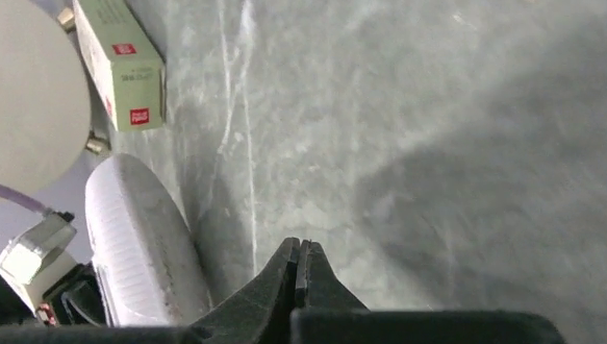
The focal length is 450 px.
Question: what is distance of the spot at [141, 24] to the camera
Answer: 337 mm

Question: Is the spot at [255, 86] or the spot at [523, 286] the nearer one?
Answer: the spot at [523, 286]

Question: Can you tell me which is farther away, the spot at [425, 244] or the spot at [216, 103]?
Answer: the spot at [216, 103]

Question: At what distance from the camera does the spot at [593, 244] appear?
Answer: 88 mm

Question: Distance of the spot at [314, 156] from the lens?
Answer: 171 mm

